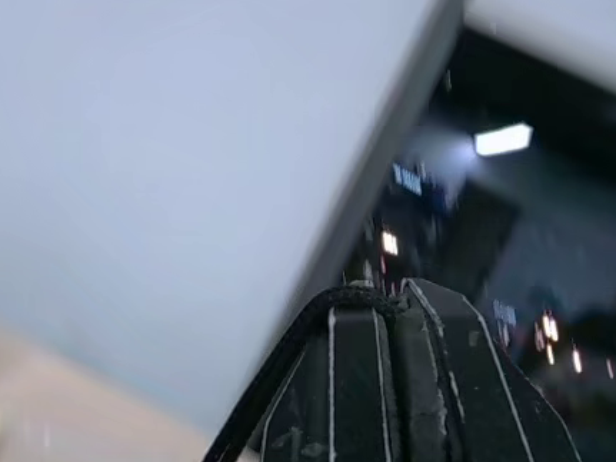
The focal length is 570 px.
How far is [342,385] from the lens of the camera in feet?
0.22

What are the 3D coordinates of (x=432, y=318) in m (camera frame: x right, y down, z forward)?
(0.017, 0.012, 0.076)

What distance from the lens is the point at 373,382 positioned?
67 mm

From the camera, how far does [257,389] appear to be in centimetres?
9.2

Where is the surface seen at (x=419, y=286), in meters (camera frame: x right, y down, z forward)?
(0.017, 0.008, 0.085)

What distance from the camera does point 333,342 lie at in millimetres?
73

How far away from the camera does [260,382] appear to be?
9.2 centimetres

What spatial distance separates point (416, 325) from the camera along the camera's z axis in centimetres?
7.7

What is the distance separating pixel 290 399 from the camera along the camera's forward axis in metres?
0.07

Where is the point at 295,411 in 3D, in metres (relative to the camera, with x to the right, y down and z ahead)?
(-0.001, 0.021, 0.064)

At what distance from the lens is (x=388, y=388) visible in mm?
67

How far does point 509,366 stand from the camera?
69 mm
